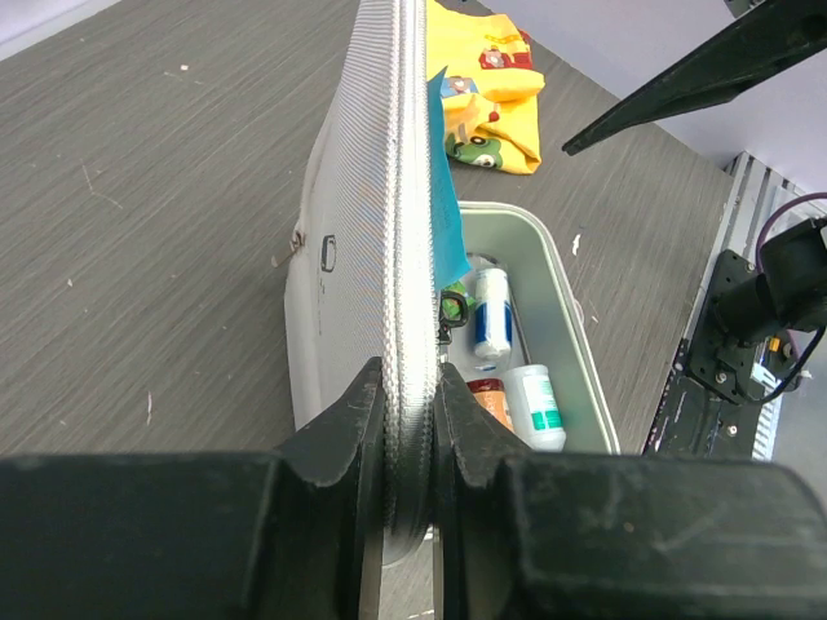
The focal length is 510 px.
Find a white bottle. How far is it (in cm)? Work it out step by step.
Pixel: (530, 394)
Edges: (511, 416), (556, 404)
Size in pixels = √((556 − 511)² + (416 − 404)²) = 47 px
True size ≈ 3.9 cm
Distance = focal length × true size / size in pixels = 510 × 3.9 / 47 = 42.3 cm
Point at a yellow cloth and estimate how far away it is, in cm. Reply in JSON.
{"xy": [492, 87], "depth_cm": 57.8}
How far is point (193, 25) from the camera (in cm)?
54.8
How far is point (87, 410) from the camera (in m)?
0.366
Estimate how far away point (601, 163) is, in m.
0.637
